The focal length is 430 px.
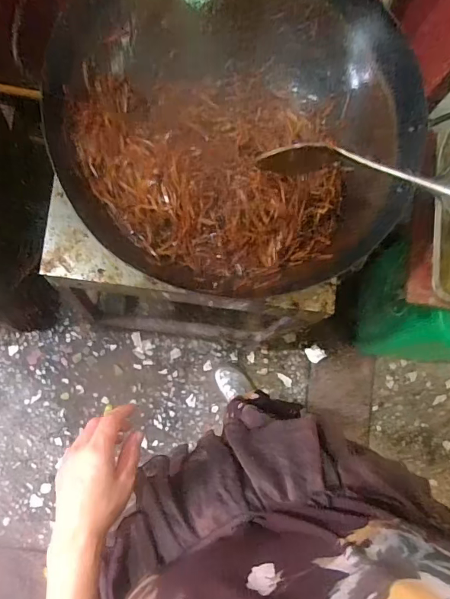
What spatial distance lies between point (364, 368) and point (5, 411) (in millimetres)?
1208

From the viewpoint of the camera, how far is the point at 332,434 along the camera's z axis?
0.455 metres

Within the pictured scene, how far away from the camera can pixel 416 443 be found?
4.942 ft

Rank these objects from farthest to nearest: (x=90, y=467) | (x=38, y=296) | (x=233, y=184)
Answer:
(x=38, y=296)
(x=233, y=184)
(x=90, y=467)

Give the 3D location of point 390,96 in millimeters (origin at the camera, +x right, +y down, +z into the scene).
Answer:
(248, -301, 723)

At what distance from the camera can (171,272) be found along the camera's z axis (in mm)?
667

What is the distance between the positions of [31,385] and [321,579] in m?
1.306

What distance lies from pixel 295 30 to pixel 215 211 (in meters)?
0.372

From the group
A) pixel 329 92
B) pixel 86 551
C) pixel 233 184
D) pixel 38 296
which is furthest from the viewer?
pixel 38 296

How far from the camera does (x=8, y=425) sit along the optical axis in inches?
50.04

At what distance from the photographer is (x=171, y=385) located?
1.381m

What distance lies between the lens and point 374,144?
2.503ft

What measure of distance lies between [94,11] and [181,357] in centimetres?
95.2

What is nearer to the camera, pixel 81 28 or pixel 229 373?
pixel 81 28

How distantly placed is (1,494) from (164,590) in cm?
126.9

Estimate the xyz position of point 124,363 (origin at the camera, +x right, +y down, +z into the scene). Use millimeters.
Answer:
(-334, 216, 1387)

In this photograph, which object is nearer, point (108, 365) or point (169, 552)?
point (169, 552)

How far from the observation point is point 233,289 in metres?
0.694

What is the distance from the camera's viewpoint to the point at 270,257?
2.181ft

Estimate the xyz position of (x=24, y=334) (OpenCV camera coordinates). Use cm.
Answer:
(-65.1, 11.7, 135.0)

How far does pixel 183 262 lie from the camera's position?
0.664m

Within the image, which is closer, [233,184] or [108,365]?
[233,184]

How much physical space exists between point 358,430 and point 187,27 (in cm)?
123.7
